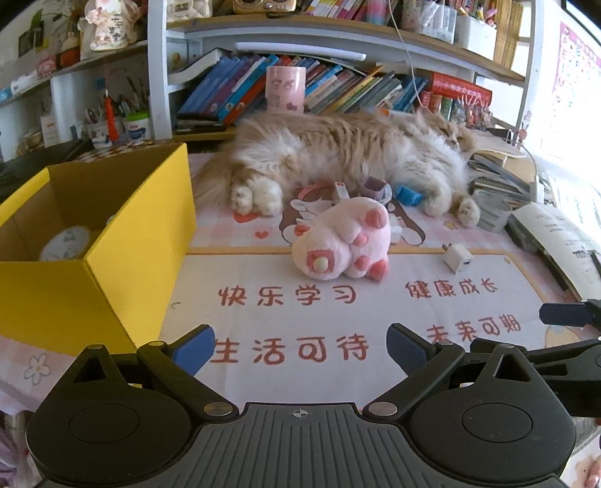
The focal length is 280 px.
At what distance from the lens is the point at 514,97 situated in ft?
1.750

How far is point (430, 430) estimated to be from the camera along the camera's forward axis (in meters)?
0.049

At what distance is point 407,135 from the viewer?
1.507 feet

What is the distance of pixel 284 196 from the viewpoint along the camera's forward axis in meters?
0.411

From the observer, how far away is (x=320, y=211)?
1.313 feet

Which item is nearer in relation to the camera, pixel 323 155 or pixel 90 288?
pixel 90 288

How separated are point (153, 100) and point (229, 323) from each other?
55.7 cm

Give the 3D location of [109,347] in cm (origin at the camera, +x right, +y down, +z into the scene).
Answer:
(-14.8, 6.7, 17.0)

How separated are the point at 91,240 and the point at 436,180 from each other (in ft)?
1.791

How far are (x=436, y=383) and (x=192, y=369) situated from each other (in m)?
0.098

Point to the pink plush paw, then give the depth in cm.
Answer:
(360, 240), 26.1 cm

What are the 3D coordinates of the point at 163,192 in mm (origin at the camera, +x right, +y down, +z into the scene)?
(-128, -61, 231)

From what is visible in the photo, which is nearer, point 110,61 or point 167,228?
point 167,228

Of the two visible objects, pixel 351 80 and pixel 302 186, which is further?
pixel 351 80

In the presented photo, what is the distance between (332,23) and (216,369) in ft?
2.100

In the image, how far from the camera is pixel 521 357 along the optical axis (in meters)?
0.070

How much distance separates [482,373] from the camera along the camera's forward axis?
6.6cm

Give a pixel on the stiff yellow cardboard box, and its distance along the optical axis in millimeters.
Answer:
(124, 240), 164 millimeters

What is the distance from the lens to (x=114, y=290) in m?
0.148
